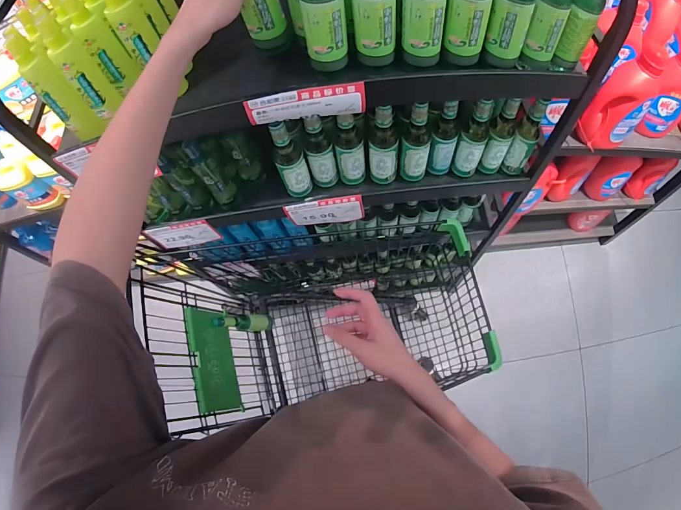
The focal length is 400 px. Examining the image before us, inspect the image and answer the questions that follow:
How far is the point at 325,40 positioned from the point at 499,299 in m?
1.405

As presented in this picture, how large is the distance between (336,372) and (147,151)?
0.944m

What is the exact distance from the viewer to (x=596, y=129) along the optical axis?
28.68 inches

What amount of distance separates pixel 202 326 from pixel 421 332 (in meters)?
0.589

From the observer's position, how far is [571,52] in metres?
0.407

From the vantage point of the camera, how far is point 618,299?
4.728 ft

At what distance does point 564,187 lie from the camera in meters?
1.051

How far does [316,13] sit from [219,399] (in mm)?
824

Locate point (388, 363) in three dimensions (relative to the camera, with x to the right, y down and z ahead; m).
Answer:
(0.057, 0.128, 0.461)

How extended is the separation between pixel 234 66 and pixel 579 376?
5.135 feet

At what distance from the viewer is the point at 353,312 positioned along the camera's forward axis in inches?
21.60

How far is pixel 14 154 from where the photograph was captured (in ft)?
2.211

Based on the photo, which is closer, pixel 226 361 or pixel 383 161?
pixel 383 161

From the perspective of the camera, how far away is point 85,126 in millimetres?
435

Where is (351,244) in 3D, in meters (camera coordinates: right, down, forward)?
(0.026, -0.026, 0.982)

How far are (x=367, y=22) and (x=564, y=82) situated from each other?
0.342 meters

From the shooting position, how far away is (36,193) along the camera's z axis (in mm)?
770

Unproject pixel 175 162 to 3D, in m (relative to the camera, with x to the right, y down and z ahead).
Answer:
(-0.268, -0.154, 0.601)

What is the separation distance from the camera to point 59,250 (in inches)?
10.79
